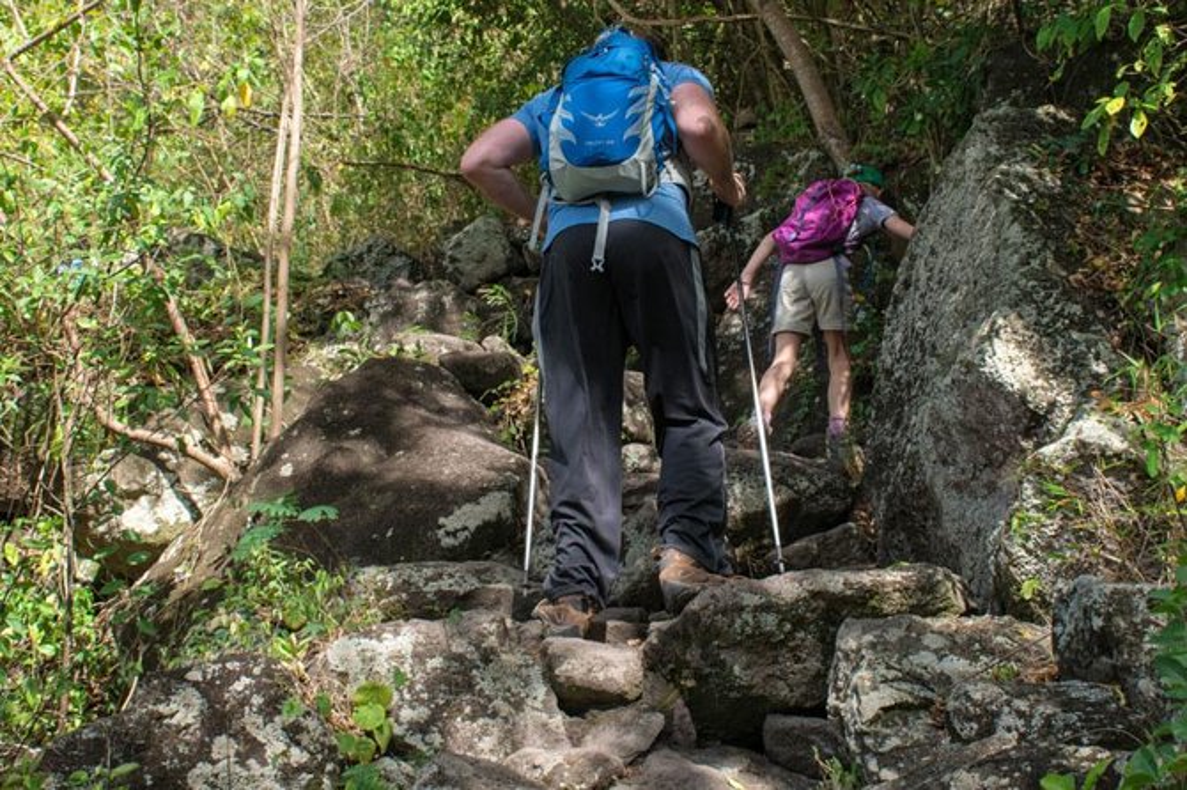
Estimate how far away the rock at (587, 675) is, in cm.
412.1
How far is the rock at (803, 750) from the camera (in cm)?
386.1
